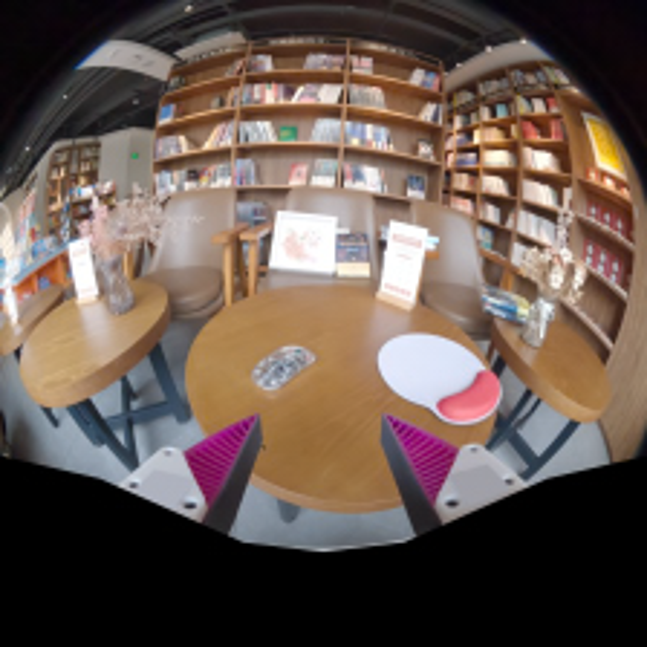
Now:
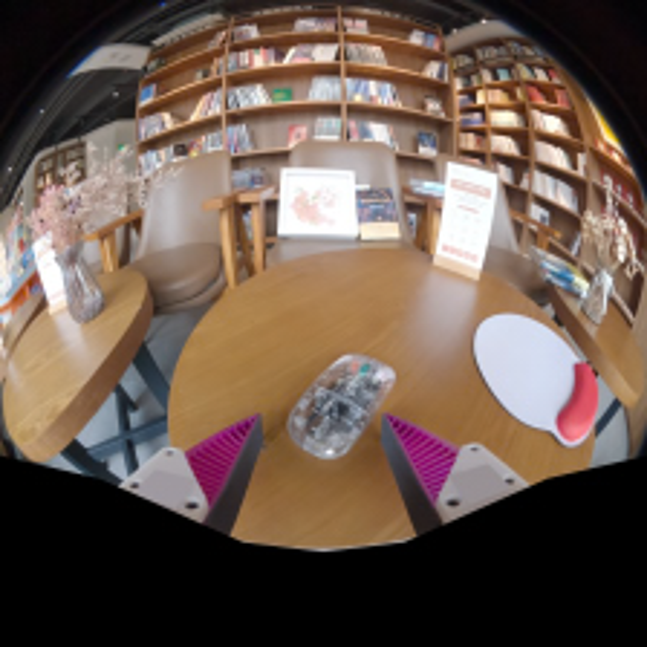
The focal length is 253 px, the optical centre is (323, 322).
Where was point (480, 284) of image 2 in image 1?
[412, 314]
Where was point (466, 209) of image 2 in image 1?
[403, 256]
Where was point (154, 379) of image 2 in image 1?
[161, 372]
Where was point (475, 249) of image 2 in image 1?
[408, 287]
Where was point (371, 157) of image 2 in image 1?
[353, 204]
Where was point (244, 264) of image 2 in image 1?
[239, 288]
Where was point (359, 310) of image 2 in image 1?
[309, 325]
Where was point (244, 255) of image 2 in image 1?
[240, 280]
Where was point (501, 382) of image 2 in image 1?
[392, 372]
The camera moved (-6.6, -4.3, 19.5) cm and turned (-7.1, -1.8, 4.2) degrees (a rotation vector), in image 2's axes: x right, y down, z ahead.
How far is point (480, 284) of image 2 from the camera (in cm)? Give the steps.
Match in image 1: (412, 314)
Lens distortion: too large to triangulate
Depth by eye ≈ 42.4 cm
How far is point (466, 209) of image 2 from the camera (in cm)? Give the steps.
Match in image 1: (403, 256)
Lens distortion: too large to triangulate
Depth by eye ≈ 39.4 cm
